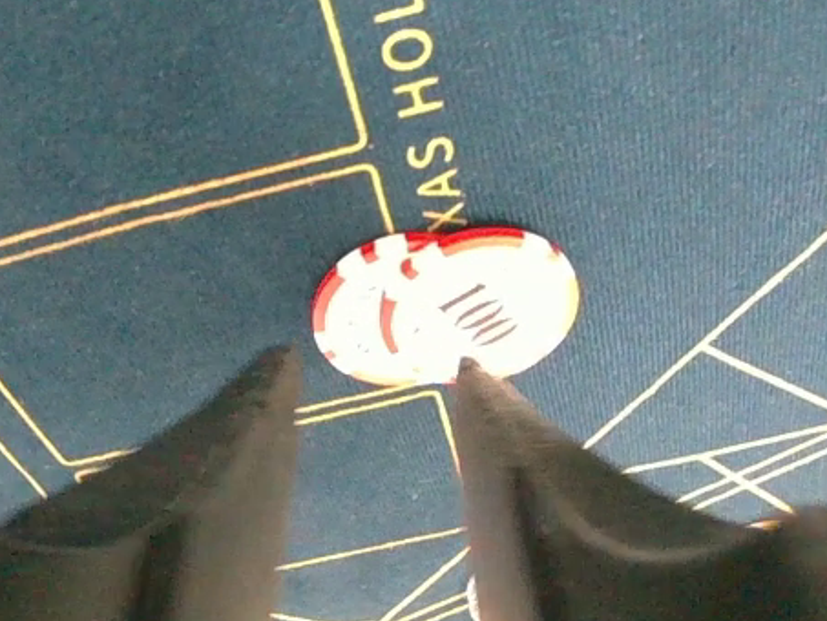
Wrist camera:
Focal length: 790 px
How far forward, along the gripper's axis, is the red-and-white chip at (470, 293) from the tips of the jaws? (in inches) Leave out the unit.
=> 0.5
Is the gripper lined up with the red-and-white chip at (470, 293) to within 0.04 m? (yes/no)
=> Yes.
